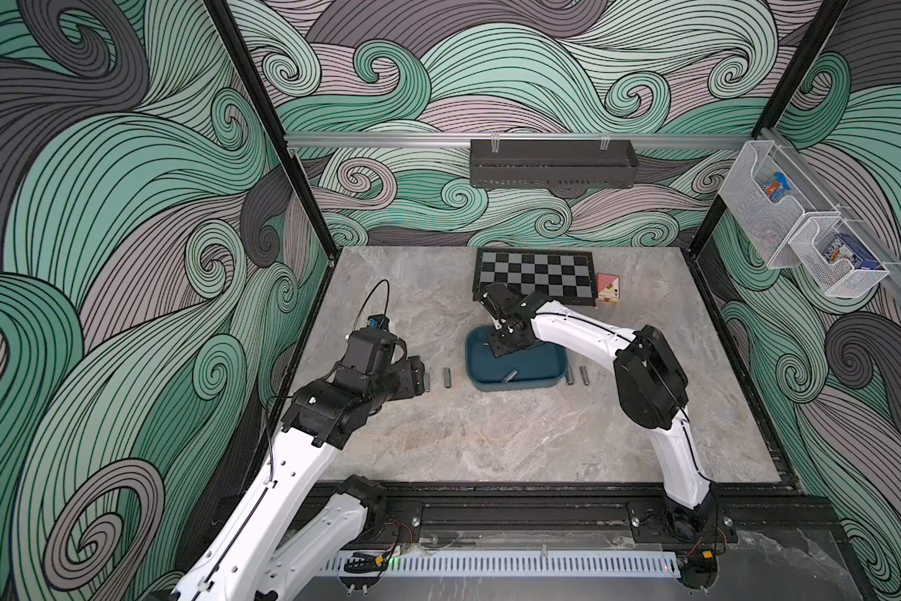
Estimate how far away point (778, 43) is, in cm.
81.7
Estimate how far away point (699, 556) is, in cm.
72.0
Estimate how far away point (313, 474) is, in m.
0.451
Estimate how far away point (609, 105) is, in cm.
92.0
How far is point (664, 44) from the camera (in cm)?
82.6
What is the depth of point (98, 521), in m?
0.539
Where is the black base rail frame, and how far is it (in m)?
(761, 513), 0.770 m
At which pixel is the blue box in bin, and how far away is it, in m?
(853, 251), 0.656 m
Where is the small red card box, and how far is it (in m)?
(608, 285), 1.119 m
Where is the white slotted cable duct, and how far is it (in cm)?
(605, 562), 71.2 cm
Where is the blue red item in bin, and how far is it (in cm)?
(778, 184), 84.3 cm
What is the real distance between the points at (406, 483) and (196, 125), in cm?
81.6
